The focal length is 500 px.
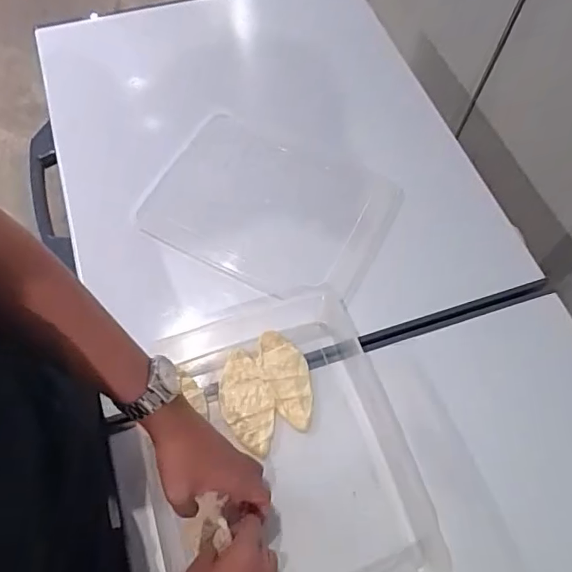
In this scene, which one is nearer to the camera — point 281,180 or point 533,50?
point 281,180

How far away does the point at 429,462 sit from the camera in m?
0.67

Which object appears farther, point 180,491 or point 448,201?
point 448,201

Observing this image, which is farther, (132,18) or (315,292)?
(132,18)

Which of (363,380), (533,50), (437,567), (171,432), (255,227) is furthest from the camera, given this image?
(533,50)

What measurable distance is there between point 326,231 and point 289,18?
0.58 m

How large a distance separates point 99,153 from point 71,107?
117mm

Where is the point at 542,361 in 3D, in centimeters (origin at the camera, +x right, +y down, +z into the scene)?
(34.9, 10.3, 67.5)

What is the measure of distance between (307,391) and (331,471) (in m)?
0.10

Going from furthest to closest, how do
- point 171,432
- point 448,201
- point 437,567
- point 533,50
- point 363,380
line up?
point 533,50 → point 448,201 → point 363,380 → point 437,567 → point 171,432

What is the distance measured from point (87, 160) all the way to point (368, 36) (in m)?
0.71

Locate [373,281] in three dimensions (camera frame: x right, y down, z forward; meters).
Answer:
(0.170, -0.009, 0.963)

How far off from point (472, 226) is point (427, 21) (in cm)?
59.0

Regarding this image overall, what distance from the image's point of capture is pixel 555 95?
1164mm

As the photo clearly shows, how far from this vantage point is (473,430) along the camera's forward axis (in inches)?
26.39

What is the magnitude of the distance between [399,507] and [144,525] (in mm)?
304

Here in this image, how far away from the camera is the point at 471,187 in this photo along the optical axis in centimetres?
95.8

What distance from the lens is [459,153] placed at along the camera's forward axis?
3.203 ft

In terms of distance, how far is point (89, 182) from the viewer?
1211 millimetres

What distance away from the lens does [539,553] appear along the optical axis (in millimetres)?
610

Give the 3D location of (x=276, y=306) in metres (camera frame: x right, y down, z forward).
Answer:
(-0.013, 0.029, 0.714)

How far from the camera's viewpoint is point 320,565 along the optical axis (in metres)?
0.57

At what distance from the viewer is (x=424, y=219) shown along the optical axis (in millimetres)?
990
